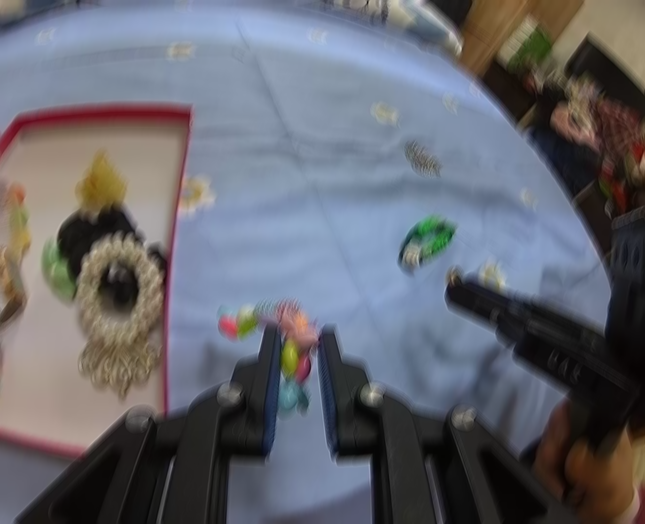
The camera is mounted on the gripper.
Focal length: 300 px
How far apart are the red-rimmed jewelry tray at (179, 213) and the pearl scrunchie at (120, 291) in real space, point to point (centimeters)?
8.6 cm
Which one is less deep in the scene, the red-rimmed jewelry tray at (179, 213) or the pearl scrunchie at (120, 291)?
the pearl scrunchie
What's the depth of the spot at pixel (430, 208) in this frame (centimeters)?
32.9 cm
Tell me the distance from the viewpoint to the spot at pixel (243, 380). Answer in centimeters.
8.5 cm
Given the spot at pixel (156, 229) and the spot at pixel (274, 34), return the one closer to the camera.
the spot at pixel (156, 229)
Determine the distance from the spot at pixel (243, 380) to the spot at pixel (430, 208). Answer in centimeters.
30.2 cm
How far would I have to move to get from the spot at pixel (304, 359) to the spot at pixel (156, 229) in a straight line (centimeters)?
15.2 cm
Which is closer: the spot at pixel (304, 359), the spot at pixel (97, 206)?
the spot at pixel (304, 359)
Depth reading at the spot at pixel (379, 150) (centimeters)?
36.0 cm
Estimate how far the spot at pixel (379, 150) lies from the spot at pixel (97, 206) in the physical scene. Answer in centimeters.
31.8 cm
